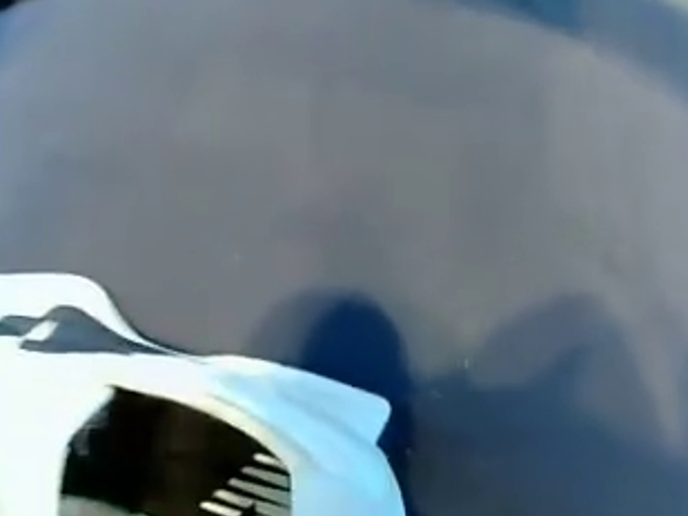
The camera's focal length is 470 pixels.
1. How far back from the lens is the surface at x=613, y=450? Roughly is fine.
18 centimetres
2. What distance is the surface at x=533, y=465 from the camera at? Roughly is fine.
19 centimetres
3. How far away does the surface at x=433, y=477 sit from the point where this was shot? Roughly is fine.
19 centimetres
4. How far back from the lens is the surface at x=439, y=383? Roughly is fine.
20 centimetres
